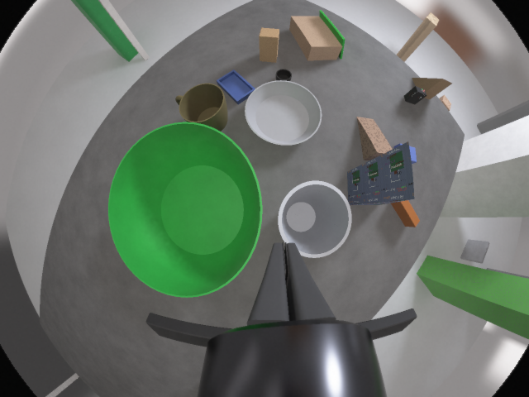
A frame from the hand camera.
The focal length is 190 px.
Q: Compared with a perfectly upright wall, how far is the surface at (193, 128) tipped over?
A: ~2 deg
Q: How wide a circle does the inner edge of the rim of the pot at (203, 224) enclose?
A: ~22.3 cm
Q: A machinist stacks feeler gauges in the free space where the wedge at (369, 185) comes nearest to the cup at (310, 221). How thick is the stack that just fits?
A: ~4.6 cm
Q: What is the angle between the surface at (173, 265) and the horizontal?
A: ~69 deg
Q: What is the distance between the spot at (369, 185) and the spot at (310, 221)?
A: ~11.7 cm
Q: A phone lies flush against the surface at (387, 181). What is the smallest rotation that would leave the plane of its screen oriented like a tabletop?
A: ~90 deg
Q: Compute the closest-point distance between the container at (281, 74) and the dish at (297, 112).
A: ~1.3 cm
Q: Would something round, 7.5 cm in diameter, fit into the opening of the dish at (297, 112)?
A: yes
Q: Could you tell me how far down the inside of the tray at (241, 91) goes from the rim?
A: ~0.9 cm
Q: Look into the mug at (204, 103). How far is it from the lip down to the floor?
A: ~6.9 cm
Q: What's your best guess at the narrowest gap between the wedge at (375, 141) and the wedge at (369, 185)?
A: ~2.6 cm
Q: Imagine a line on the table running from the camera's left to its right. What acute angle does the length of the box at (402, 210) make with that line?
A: ~49 deg
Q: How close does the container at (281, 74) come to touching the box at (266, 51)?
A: ~3.8 cm
